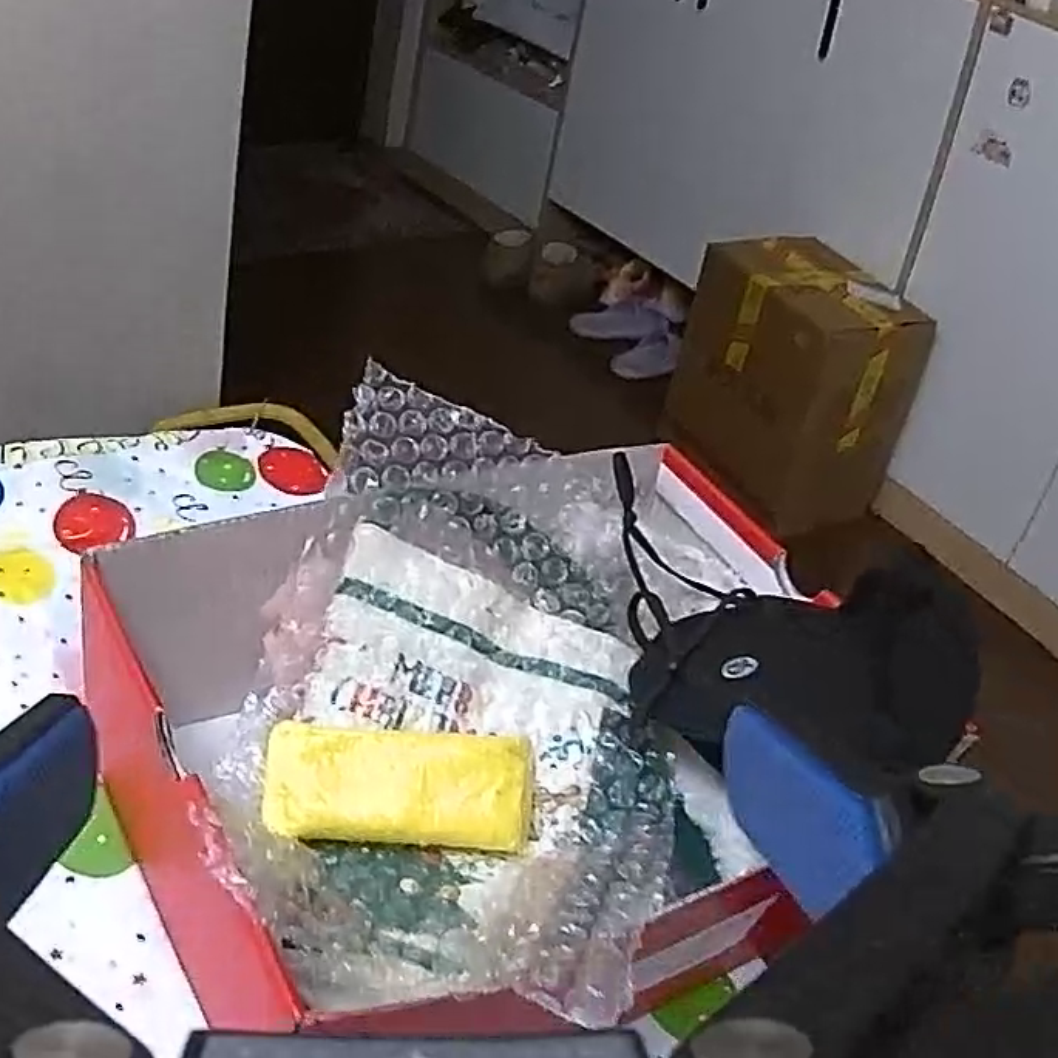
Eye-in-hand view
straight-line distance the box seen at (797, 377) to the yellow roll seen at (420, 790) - 162cm.
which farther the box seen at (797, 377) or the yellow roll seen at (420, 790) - The box.
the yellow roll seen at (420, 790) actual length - 9cm.
